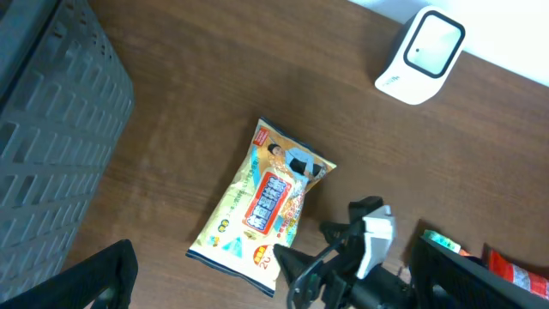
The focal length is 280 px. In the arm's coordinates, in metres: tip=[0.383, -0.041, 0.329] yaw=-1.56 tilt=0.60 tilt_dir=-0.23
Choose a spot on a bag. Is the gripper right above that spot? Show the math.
Bag: at (252, 222)
Going straight down, the gripper lands at: (239, 204)
Error right in the picture ≈ 0.020 m
Error up in the picture ≈ -0.025 m
Picture right, in the arm's axes = (cos(yaw), sin(yaw)) = (cos(-1.56), sin(-1.56)) = (0.011, -1.000)
Picture up, in the arm's axes = (-sin(yaw), cos(yaw)) = (1.000, 0.011)
Move = error right × picture right + error up × picture up = 0.020 × (0.011, -1.000) + (-0.025) × (1.000, 0.011) = (-0.025, -0.020) m
Goal = tip + move = (0.383, -0.041) + (-0.025, -0.020) = (0.358, -0.061) m
Length of the move = √((-0.025)² + (-0.020)²) = 0.032 m
Lined up (within 0.02 m)? 0.032 ≥ 0.02, so no
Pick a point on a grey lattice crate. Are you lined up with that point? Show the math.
Grey lattice crate: at (67, 98)
Going straight down, the gripper lands at: (239, 204)
Error right in the picture ≈ -0.152 m
Error up in the picture ≈ 0.095 m
Picture right, in the arm's axes = (cos(yaw), sin(yaw)) = (cos(-1.56), sin(-1.56)) = (0.011, -1.000)
Picture up, in the arm's axes = (-sin(yaw), cos(yaw)) = (1.000, 0.011)
Move = error right × picture right + error up × picture up = -0.152 × (0.011, -1.000) + 0.095 × (1.000, 0.011) = (0.093, 0.153) m
Goal = tip + move = (0.383, -0.041) + (0.093, 0.153) = (0.476, 0.112) m
Length of the move = √(0.093² + 0.153²) = 0.179 m
Lined up (within 0.02 m)? 0.179 ≥ 0.02, so no
